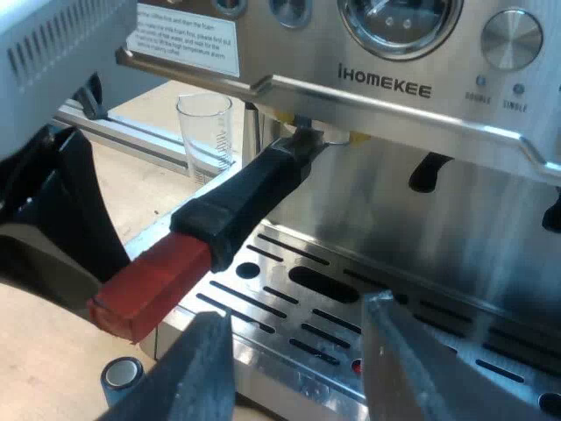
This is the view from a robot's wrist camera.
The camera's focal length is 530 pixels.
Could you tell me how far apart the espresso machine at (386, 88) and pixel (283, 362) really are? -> 197 mm
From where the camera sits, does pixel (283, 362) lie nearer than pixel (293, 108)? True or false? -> False
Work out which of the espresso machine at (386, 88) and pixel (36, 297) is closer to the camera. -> The espresso machine at (386, 88)
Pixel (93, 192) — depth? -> 211 mm
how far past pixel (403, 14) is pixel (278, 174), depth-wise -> 63 mm
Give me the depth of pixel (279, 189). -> 259 mm
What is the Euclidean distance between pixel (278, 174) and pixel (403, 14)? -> 94 mm
